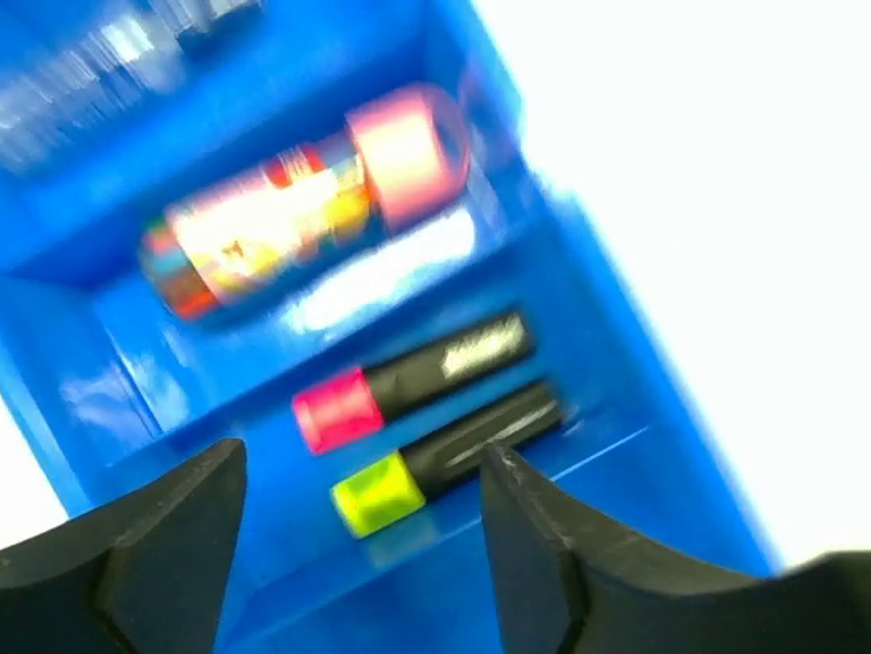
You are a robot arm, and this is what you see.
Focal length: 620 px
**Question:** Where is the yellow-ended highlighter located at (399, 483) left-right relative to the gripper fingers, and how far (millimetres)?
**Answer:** 12 millimetres right.

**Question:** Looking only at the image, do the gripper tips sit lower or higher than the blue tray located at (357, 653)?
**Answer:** Higher.

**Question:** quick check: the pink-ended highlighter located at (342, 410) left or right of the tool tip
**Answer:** Left.

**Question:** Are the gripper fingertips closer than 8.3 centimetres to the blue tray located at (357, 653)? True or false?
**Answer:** False.

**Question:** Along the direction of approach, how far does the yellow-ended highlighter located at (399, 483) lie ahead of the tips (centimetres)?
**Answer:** 5.6 centimetres.

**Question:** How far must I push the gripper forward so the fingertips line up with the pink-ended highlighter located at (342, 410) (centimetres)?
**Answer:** 8.0 centimetres.

